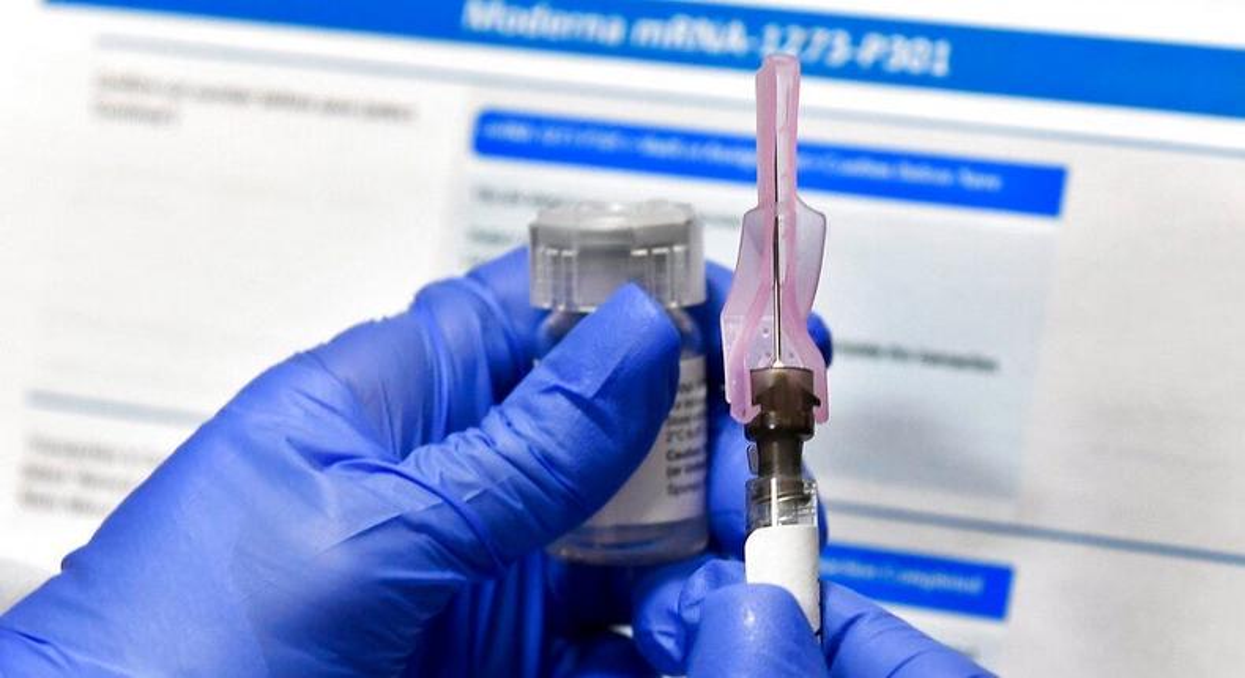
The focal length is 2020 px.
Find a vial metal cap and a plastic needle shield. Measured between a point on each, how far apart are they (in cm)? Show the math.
Vial metal cap: at (616, 253), depth ≈ 24.5 cm
Plastic needle shield: at (776, 254), depth ≈ 23.1 cm
Gap across the image ≈ 1.8 cm
Depth gap = 24.5 - 23.1 = 1.4 cm
Straight-line distance = sqrt(gap across the image^2 + depth gap^2) = sqrt(1.8^2 + 1.4^2) = 2.3 cm
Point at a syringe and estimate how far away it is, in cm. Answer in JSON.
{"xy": [779, 349], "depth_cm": 23.2}
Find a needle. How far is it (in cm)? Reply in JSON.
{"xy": [777, 273], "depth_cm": 23.1}
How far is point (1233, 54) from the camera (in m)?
0.275
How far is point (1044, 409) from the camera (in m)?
0.283
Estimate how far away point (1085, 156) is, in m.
0.280
